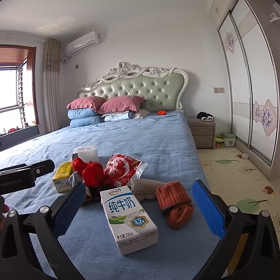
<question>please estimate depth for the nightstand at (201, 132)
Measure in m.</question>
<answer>1.719 m</answer>
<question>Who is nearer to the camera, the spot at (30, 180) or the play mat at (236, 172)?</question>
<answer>the spot at (30, 180)</answer>
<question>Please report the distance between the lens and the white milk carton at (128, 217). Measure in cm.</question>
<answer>14.9 cm</answer>
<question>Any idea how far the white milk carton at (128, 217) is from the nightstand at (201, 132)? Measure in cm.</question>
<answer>181.3 cm</answer>
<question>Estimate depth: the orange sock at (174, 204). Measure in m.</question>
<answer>0.175 m</answer>
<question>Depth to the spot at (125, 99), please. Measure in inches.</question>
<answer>68.8 in</answer>
